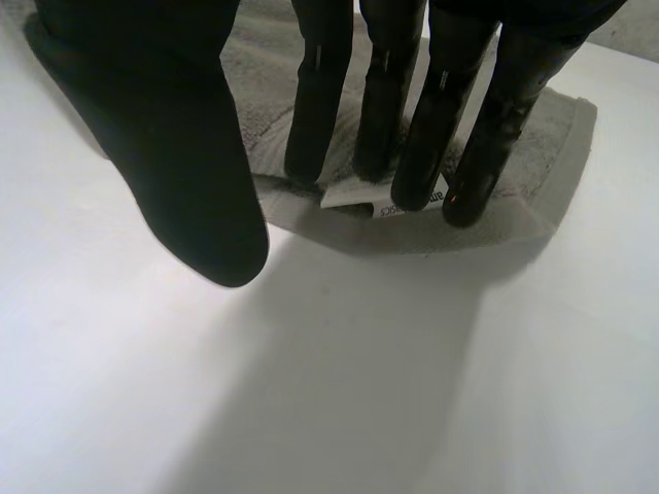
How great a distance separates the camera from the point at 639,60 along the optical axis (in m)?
0.526

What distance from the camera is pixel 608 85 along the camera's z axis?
1.520 ft

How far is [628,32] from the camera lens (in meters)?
0.534
